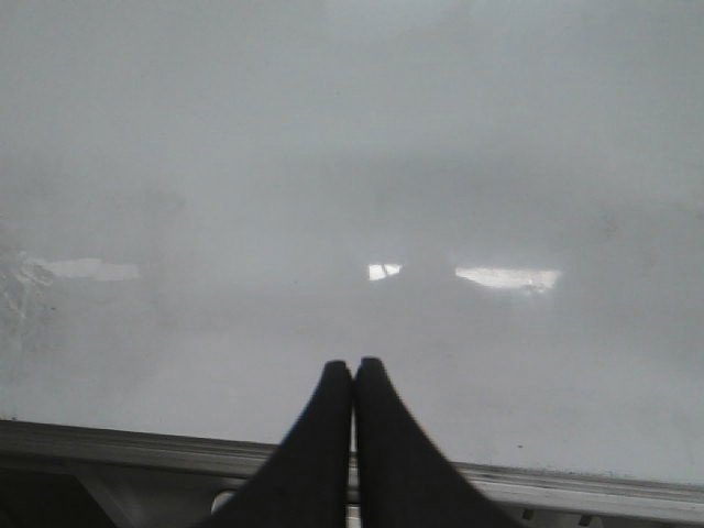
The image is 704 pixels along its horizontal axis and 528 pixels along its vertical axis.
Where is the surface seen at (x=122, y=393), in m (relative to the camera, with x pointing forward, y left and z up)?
(0.312, 0.134, -0.081)

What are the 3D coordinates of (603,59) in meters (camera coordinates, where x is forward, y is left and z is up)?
(0.259, -0.118, 0.092)

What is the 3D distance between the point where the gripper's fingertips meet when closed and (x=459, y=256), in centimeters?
17.0

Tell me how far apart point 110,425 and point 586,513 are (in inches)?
10.32

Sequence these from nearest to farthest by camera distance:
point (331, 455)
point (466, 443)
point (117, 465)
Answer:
point (331, 455)
point (466, 443)
point (117, 465)

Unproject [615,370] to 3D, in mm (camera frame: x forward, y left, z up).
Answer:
(267, -127, -58)

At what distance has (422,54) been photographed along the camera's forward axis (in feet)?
0.90

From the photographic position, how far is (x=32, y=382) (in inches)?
12.63

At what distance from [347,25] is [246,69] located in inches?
2.27

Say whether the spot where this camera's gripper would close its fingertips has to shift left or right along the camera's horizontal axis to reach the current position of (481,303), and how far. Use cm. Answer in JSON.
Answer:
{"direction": "right", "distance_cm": 6.3}

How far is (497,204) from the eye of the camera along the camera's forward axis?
271 millimetres

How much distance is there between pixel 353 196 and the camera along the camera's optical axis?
11.13 inches

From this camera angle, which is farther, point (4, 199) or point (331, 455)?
point (4, 199)

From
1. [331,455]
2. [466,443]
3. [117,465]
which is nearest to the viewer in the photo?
[331,455]

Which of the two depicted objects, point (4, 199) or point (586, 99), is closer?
point (586, 99)

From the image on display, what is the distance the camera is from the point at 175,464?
30.5cm

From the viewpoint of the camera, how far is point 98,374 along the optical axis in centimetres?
31.4

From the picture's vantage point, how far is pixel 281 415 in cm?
29.7

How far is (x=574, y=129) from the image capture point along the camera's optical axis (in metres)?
0.26

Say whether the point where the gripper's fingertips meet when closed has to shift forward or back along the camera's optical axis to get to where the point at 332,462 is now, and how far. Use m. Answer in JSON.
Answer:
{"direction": "back", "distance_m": 0.042}

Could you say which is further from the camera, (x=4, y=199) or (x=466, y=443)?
(x=4, y=199)

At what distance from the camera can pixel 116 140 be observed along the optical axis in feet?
0.99

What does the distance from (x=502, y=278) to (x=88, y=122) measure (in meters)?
0.24

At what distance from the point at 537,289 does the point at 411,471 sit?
0.22 meters

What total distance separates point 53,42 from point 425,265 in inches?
9.54

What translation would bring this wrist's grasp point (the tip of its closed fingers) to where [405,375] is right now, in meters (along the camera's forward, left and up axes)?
(0.167, -0.025, -0.033)

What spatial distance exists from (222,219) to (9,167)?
0.13 m
